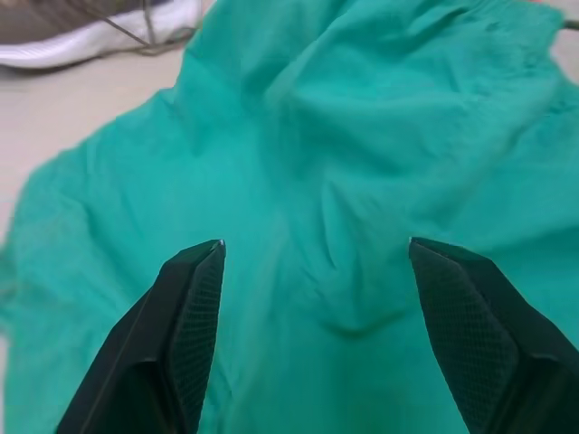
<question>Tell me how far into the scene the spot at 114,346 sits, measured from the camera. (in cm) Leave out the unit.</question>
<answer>6.2</answer>
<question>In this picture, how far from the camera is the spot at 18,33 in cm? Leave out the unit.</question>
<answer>36.9</answer>
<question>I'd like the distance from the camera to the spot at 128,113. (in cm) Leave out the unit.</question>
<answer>25.5</answer>
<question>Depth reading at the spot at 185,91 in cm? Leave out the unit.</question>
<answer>24.4</answer>
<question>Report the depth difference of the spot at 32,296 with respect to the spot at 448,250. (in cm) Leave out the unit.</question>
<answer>8.7</answer>
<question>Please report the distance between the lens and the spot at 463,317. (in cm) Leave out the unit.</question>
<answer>7.4</answer>
